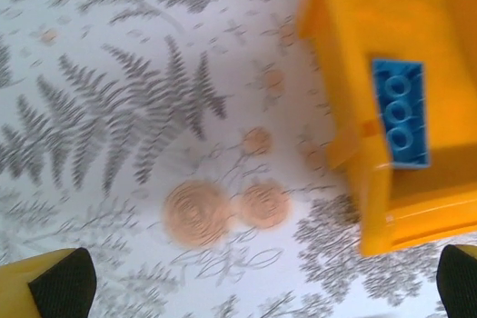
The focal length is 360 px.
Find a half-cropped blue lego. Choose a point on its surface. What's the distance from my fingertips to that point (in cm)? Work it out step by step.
Where the fingertips would meet: at (265, 263), depth ~ 9.4 cm
Half-cropped blue lego: at (399, 85), depth ~ 21.1 cm
Ahead = object depth - fingertip depth = 21.1 - 9.4 = 11.7 cm
Right of the fingertips ~ 8.2 cm
Down from the fingertips ~ -6.3 cm
Straight-line distance = sqrt(ahead**2 + right**2 + down**2) = sqrt(11.7**2 + 8.2**2 + (-6.3)**2) = 15.6 cm
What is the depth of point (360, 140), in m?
0.15
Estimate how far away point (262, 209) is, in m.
0.21
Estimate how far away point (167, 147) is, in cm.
22.3
